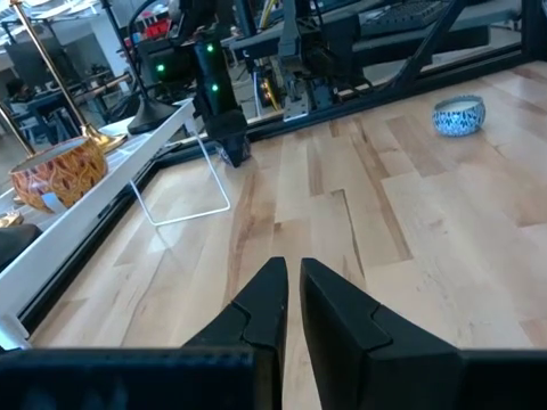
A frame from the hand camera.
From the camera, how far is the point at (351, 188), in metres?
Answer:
~0.479 metres
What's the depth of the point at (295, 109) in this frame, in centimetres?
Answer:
~77.3 centimetres
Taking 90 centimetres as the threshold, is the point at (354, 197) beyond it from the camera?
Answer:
No
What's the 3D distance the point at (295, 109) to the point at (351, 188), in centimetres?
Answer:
~34.8 centimetres
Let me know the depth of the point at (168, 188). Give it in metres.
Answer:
~0.678 metres
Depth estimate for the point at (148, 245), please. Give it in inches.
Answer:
~20.3 inches
